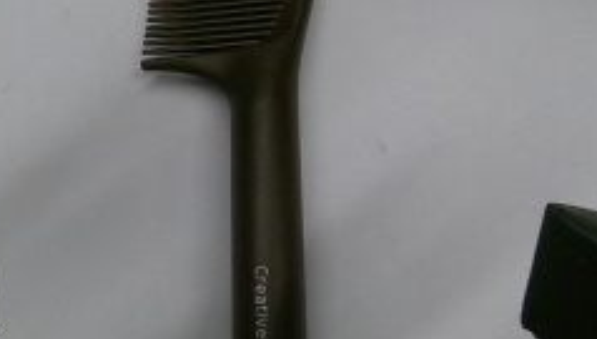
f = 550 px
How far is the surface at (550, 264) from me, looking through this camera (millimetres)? 91 mm
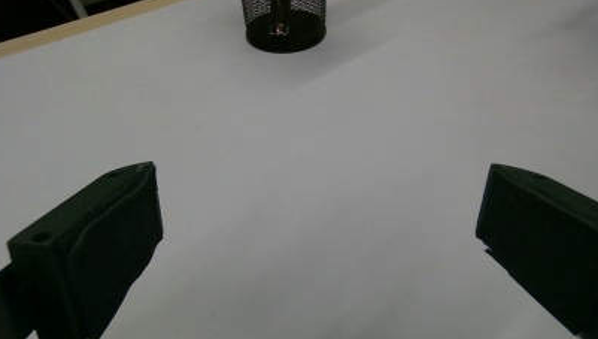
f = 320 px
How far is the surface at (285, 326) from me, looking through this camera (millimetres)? 150 mm
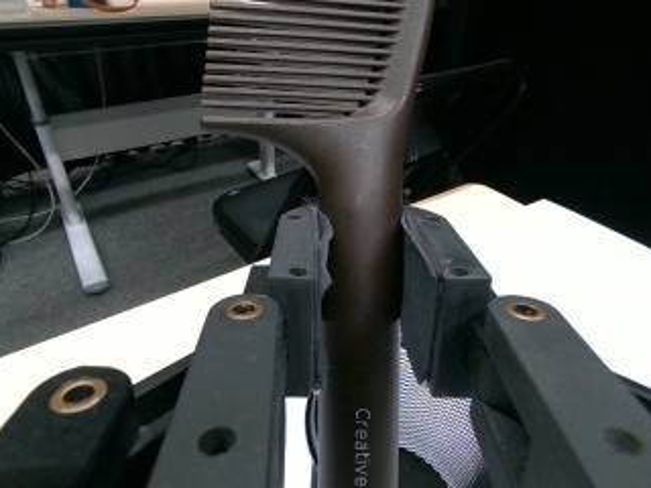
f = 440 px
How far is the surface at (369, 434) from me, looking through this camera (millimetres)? 103 mm
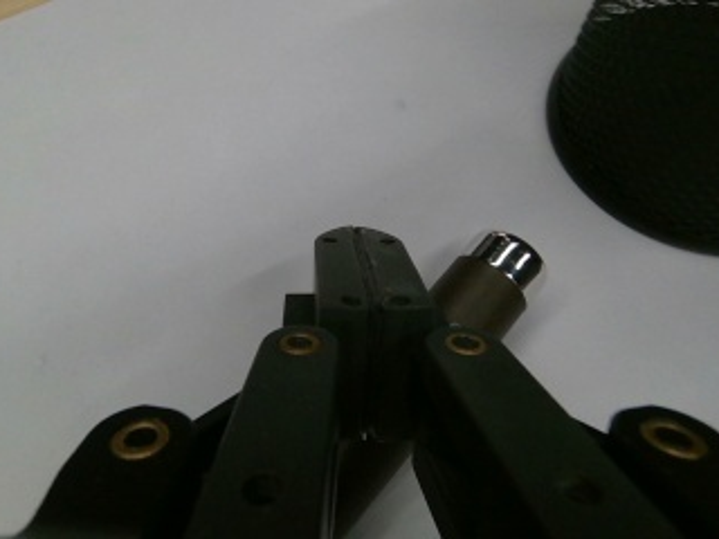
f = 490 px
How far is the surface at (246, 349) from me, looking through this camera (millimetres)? 119 mm
